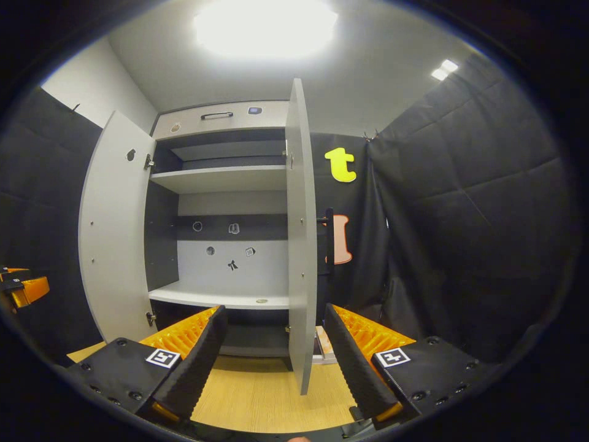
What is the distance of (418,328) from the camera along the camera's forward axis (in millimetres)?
789

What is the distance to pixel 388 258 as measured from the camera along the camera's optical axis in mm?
1138

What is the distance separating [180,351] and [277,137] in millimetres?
746

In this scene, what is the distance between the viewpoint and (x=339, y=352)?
98 mm

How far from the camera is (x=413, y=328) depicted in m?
0.811

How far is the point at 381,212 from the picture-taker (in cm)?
120.9

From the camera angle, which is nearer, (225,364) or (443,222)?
(225,364)

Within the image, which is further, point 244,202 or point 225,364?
point 244,202

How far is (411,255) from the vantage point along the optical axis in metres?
0.959

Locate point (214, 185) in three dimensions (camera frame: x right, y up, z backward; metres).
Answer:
(-0.308, 0.158, -0.709)

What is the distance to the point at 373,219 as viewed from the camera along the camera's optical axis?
1220 millimetres

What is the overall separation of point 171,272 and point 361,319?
0.811 meters

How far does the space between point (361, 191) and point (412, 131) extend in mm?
578

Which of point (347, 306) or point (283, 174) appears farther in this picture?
point (347, 306)

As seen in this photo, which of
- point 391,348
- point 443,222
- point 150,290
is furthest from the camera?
point 443,222

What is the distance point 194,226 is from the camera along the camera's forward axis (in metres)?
0.790

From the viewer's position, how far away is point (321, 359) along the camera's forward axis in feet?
1.839

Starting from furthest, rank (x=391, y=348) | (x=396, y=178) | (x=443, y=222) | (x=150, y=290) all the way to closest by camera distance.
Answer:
(x=396, y=178), (x=443, y=222), (x=150, y=290), (x=391, y=348)

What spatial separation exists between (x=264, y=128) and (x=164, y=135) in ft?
1.220

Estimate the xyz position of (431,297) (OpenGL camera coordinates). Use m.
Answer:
(0.721, -0.433, -0.767)

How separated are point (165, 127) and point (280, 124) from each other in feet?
1.415

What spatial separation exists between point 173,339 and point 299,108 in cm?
41.8

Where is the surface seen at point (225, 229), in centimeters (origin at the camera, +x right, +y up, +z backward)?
(-29.5, -4.3, -80.7)
